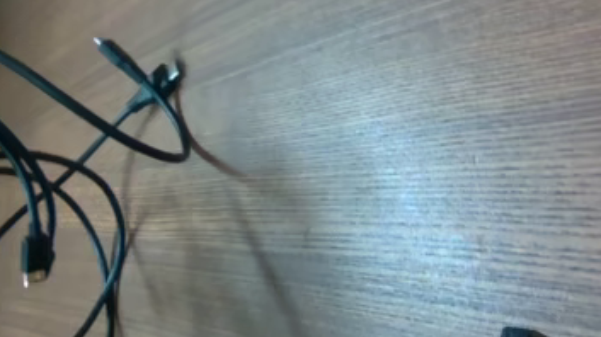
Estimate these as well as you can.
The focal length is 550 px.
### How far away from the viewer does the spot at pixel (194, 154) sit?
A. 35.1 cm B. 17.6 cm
A.

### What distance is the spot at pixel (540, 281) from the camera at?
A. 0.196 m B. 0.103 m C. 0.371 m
A.

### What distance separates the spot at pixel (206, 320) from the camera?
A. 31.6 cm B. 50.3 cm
A.

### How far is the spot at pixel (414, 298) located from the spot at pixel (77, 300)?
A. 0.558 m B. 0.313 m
B.

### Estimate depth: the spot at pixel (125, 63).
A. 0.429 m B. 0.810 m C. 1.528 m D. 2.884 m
A.

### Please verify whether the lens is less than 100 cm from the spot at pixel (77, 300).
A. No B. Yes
B.

